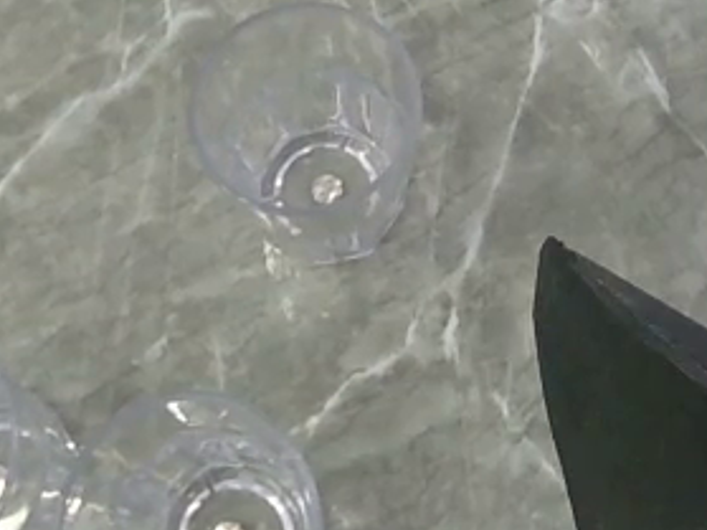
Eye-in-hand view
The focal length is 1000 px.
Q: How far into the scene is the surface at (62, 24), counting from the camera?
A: Depth: 470 millimeters.
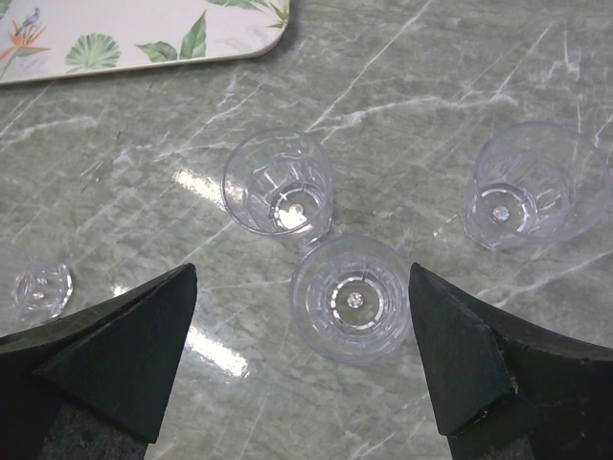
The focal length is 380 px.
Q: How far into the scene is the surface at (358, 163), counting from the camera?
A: Depth: 362 millimeters.
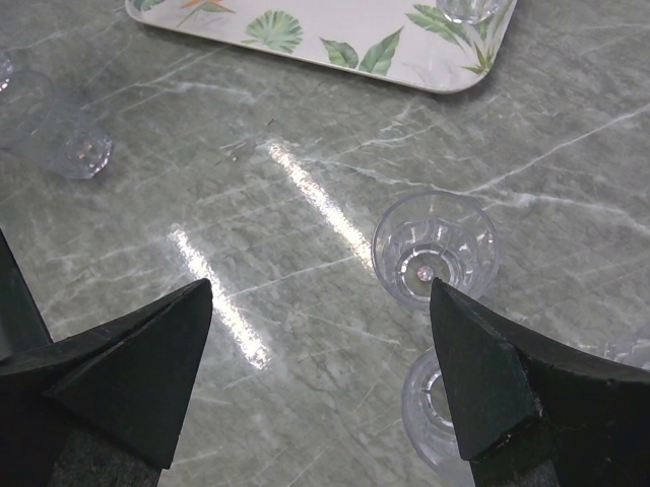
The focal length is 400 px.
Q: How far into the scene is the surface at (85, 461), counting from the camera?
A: Depth: 76 millimeters.
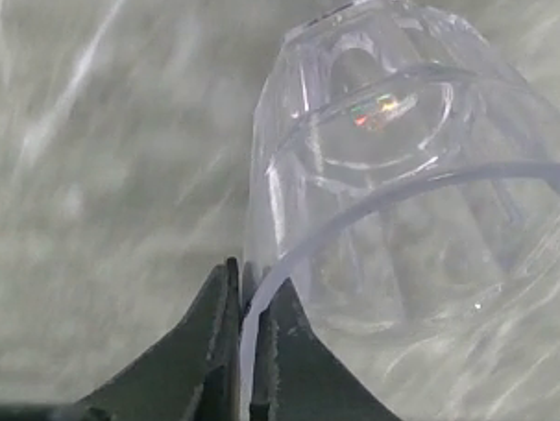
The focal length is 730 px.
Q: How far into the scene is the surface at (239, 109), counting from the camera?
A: Depth: 242 millimeters.
